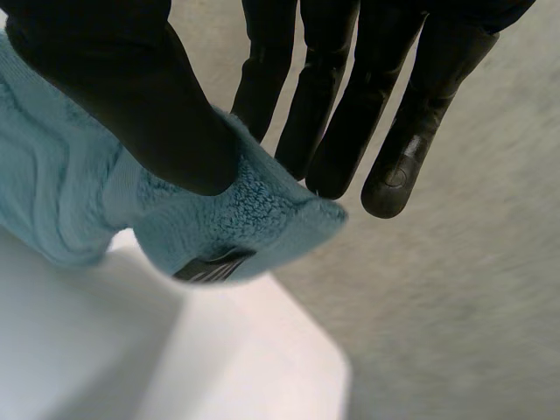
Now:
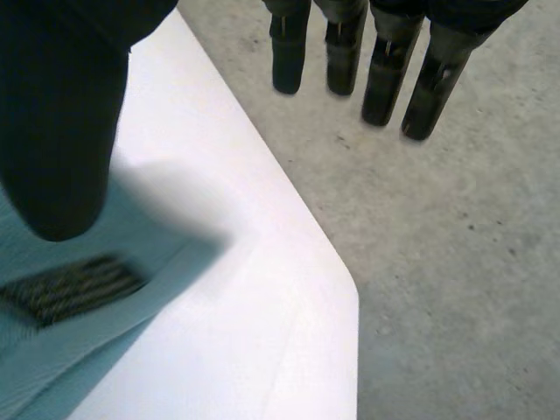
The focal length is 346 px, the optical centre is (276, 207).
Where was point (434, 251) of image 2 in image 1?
[400, 326]
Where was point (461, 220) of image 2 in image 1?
[413, 300]
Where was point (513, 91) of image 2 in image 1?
[421, 206]
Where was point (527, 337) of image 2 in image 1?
[494, 388]
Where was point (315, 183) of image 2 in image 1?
[300, 286]
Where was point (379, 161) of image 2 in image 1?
[342, 265]
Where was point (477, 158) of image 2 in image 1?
[411, 254]
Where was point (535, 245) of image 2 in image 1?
[474, 312]
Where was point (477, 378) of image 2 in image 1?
out of view
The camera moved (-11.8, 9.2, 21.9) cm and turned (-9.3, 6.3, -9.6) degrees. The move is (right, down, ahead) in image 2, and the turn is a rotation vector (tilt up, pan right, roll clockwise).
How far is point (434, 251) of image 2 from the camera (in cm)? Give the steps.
In image 1: (400, 326)
Lens distortion: small
Corrected for the turn = (400, 326) rotated by (9.3, -6.3, 9.6) degrees = (339, 278)
Shift in x = 339 - 434 = -95 px
Pixels from centre = 339 - 276 = 63 px
Depth = (focal length * move right - pixels from centre * move ahead) / shift = (346 * (-11.8) - 63 * 21.9) / (-95) = (-4082.8 - 1379.7) / (-95) = -5462.5 / (-95) = 57.5 cm
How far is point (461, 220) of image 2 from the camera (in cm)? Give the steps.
In image 1: (413, 300)
Lens distortion: small
Corrected for the turn = (413, 300) rotated by (9.3, -6.3, 9.6) degrees = (356, 257)
Shift in x = 356 - 461 = -105 px
Pixels from centre = 356 - 276 = 80 px
Depth = (focal length * move right - pixels from centre * move ahead) / shift = (346 * (-11.8) - 80 * 21.9) / (-105) = (-4082.8 - 1752) / (-105) = -5834.8 / (-105) = 55.6 cm
